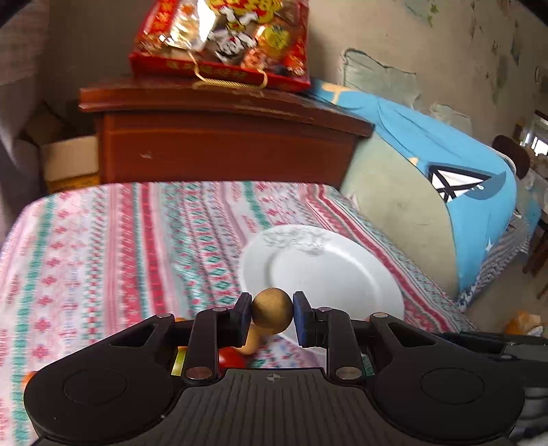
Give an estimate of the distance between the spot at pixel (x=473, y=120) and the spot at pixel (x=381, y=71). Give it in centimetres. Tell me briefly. They're about 95.6 cm apart.
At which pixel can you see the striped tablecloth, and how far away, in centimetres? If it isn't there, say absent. (x=103, y=261), 24.5 cm
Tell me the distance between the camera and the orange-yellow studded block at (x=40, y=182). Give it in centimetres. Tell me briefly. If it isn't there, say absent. absent
